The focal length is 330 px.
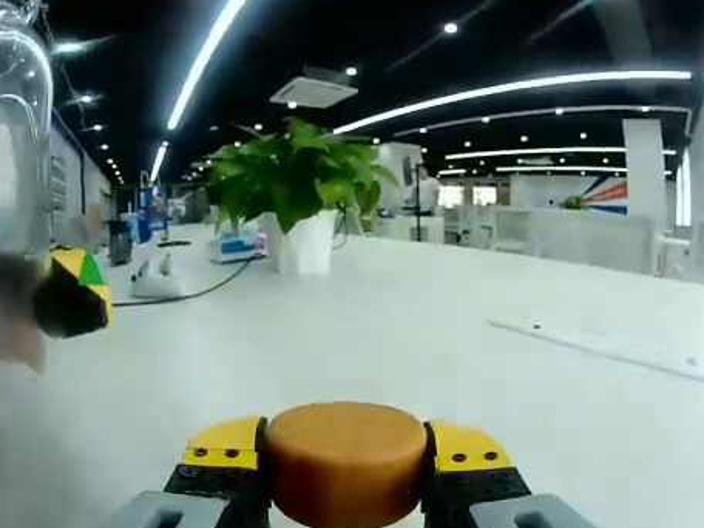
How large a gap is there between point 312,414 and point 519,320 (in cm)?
34.8

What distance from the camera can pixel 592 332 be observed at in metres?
0.305

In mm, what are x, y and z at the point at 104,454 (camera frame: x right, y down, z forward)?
(-146, 113, 126)

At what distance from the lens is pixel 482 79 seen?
3.427m

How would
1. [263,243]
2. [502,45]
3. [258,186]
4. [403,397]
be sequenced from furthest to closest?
[502,45]
[263,243]
[258,186]
[403,397]

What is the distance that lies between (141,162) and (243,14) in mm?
3961

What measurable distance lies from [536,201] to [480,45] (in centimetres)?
270.4

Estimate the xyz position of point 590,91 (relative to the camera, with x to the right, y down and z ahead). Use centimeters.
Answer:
(313.4, -225.6, 299.4)

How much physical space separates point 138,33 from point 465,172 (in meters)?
4.829

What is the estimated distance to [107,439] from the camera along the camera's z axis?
0.140 m

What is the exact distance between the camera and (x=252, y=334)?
345mm

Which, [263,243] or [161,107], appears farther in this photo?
[161,107]

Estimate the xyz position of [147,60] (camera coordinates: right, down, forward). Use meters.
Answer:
(-2.327, -2.329, 2.658)

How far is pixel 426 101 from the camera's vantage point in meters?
4.109

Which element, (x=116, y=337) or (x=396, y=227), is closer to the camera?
(x=116, y=337)

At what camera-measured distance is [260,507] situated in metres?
0.064

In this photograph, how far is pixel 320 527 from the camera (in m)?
0.070

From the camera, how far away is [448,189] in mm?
4783

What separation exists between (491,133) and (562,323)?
532.2 centimetres

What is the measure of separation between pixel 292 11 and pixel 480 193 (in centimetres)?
361.4

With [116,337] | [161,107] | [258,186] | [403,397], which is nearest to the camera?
[403,397]

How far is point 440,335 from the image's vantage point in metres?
0.337

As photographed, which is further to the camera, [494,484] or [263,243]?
[263,243]
